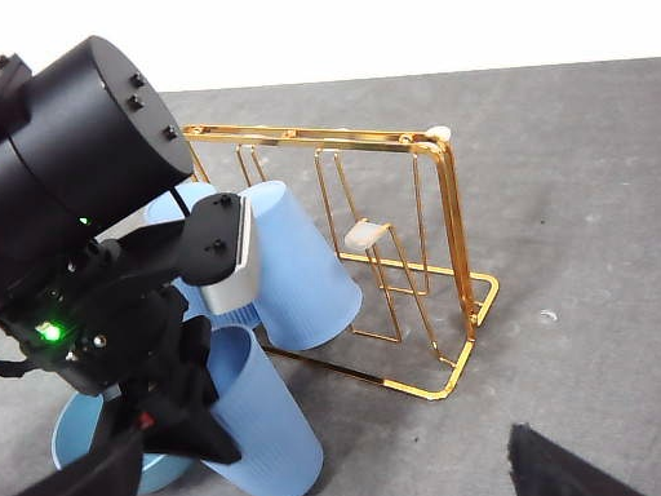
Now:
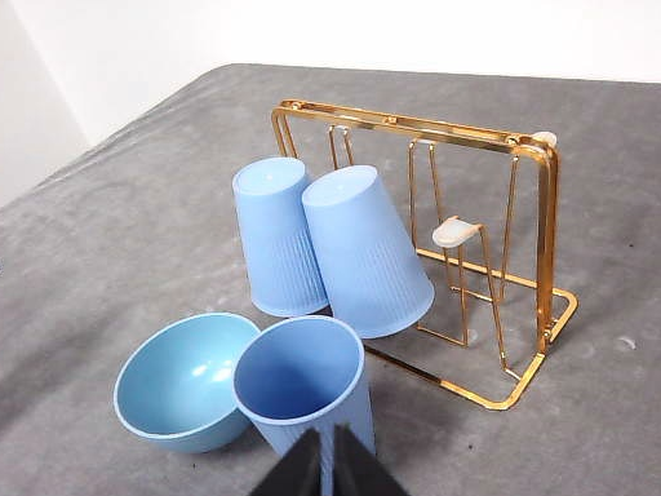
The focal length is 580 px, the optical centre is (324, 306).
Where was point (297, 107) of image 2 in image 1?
[199, 132]
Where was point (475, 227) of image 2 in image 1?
[384, 227]
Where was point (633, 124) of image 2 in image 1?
[530, 107]
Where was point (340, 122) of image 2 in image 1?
[244, 141]
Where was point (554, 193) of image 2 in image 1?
[453, 183]
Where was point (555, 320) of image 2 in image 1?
[480, 304]
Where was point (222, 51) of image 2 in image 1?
hidden
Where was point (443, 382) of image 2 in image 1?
[383, 381]
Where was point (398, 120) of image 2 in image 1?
[298, 133]
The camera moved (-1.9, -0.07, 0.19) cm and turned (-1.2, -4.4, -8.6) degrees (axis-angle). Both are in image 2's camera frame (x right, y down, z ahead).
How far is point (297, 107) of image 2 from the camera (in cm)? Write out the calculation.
In image 1: (199, 132)
Lens distortion: small
Without the rotation = (199, 132) rotated by (1.2, 4.4, 8.6) degrees = (272, 107)
Disparity in x = 272 − 297 = -25 px
Pixels from centre = 272 − 324 = -52 px
Depth = (focal length × move right − pixels from centre × move ahead) / disparity = (580 × (-1.9) − (-52) × 0.19) / (-25) = (-1102 − (-9.88)) / (-25) = -1092.12 / (-25) = 43.7 cm
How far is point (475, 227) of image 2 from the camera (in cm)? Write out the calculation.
In image 1: (384, 227)
Lens distortion: small
Without the rotation = (384, 227) rotated by (1.2, 4.4, 8.6) degrees = (442, 227)
Disparity in x = 442 − 475 = -33 px
Pixels from centre = 442 − 324 = 118 px
Depth = (focal length × move right − pixels from centre × move ahead) / disparity = (580 × (-1.9) − 118 × 0.19) / (-33) = (-1102 − 22.42) / (-33) = -1124.42 / (-33) = 34.1 cm
